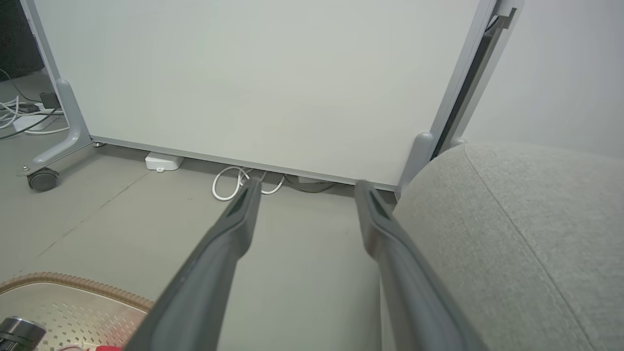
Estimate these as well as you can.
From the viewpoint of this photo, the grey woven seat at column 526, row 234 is 16.2 centimeters away.
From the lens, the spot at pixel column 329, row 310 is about 43.9 centimeters away.
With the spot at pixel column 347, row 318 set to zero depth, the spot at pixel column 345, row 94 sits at 10.5 centimeters.
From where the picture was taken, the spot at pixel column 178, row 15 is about 49.1 centimeters away.
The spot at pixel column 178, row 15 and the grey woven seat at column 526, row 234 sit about 66.0 centimeters from each other.
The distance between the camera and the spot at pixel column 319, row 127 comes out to 58.8 centimeters.
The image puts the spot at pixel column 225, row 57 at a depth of 52.6 centimeters.
